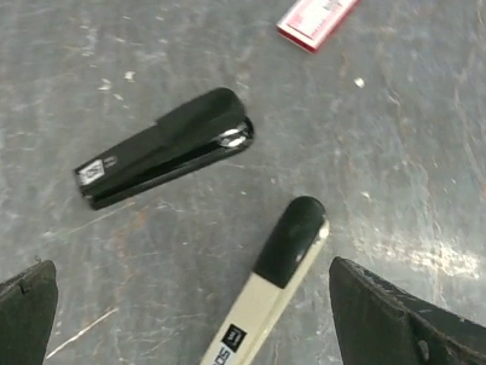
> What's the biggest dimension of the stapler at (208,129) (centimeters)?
Estimated 14.3 cm.
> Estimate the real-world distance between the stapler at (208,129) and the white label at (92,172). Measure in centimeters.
Around 9.9 cm.
